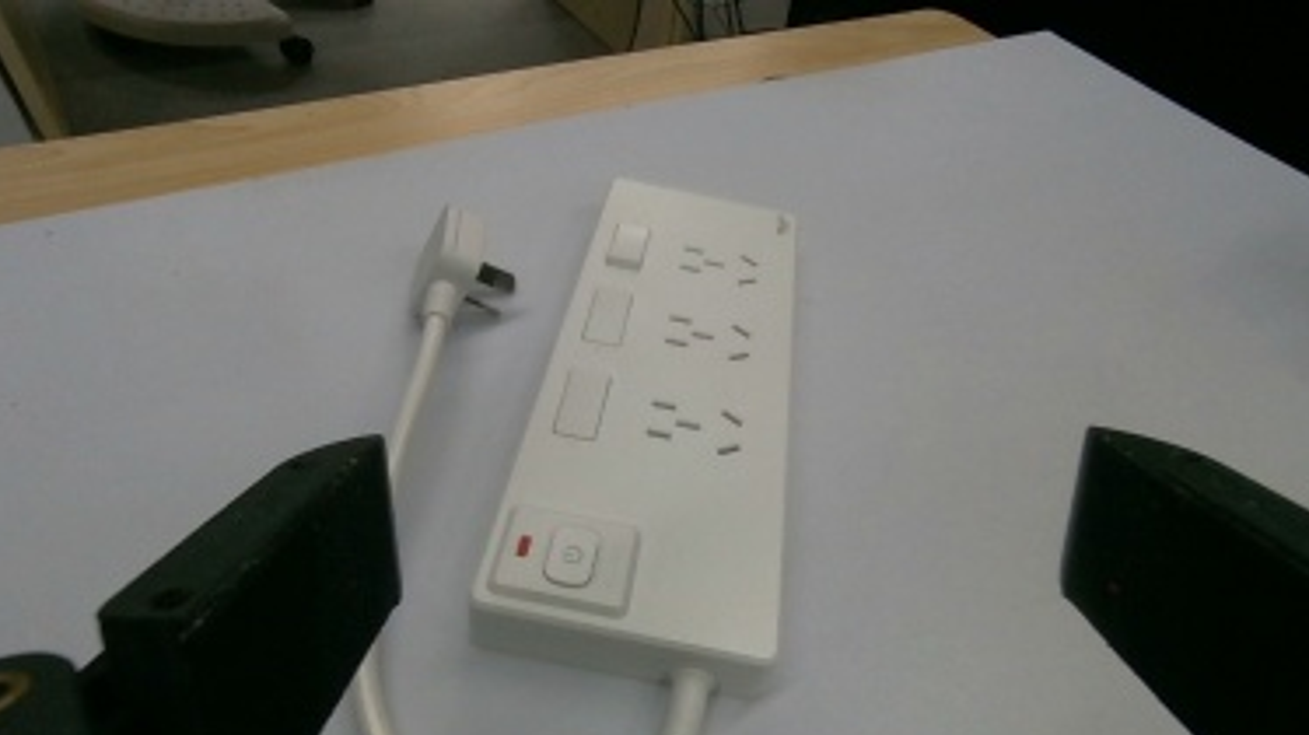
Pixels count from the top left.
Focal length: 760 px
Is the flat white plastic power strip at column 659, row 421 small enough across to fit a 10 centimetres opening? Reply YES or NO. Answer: YES
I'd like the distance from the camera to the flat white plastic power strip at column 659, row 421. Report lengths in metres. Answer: about 0.251 metres
